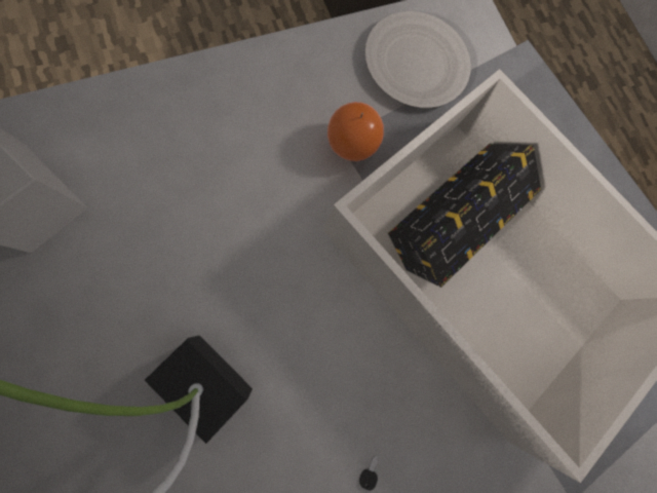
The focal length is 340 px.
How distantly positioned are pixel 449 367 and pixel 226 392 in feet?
0.955

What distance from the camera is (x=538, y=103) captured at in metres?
0.605

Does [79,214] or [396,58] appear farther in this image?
[396,58]

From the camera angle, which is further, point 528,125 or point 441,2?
point 441,2

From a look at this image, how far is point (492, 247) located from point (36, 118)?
2.291 ft

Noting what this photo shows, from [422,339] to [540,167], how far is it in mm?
302

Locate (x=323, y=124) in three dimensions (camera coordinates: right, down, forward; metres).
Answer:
(-0.007, -0.193, 0.546)

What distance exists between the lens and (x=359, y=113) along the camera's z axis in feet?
1.547

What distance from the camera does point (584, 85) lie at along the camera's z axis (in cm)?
153.1

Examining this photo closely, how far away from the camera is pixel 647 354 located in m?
0.427

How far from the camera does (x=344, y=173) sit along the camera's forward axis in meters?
0.534

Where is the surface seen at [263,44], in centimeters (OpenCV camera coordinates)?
(-10.6, -32.8, 56.1)

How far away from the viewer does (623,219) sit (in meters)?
0.454

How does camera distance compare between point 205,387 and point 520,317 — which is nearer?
point 205,387

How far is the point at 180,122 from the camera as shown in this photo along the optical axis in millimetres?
518

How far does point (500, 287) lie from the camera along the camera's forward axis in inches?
20.69

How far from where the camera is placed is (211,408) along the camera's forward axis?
0.391m

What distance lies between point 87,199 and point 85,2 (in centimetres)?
133.9

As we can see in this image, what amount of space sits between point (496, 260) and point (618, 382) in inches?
8.13

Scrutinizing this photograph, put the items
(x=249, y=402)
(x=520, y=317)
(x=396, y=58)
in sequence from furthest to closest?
(x=396, y=58)
(x=520, y=317)
(x=249, y=402)

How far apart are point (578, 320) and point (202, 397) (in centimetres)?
54.9

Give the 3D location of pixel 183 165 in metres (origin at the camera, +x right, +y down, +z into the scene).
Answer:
(-0.213, -0.118, 0.505)

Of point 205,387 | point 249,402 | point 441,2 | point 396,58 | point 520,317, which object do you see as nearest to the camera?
point 205,387
